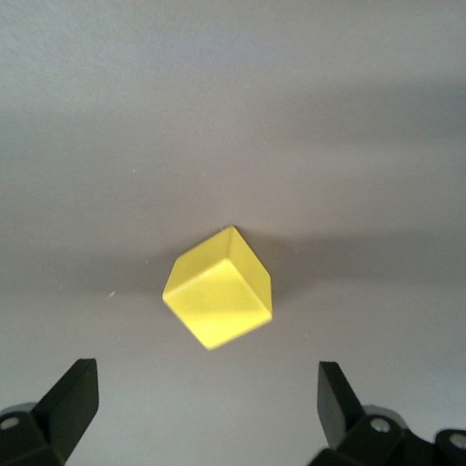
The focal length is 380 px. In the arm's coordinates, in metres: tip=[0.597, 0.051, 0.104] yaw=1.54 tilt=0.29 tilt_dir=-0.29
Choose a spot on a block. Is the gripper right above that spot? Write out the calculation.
Block: at (217, 288)
Where the gripper would land: (224, 294)
Error right in the picture ≈ -0.004 m
Error up in the picture ≈ 0.004 m
Picture right, in the arm's axes = (cos(yaw), sin(yaw)) = (cos(1.54), sin(1.54)) = (0.031, 1.000)
Picture up, in the arm's axes = (-sin(yaw), cos(yaw)) = (-1.000, 0.031)
Move = error right × picture right + error up × picture up = -0.004 × (0.031, 1.000) + 0.004 × (-1.000, 0.031) = (-0.004, -0.004) m
New position = tip + move = (0.597, 0.051) + (-0.004, -0.004) = (0.593, 0.047) m
Length of the move = √((-0.004)² + (-0.004)²) = 0.006 m
Lined up (within 0.02 m)? 0.006 < 0.02, so yes
